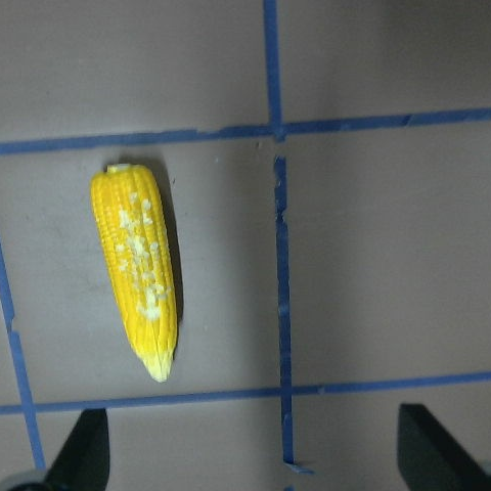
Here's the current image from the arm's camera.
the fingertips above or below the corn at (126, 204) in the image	below
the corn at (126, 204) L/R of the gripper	left
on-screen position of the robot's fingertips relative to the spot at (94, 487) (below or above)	above
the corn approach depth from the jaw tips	19 cm
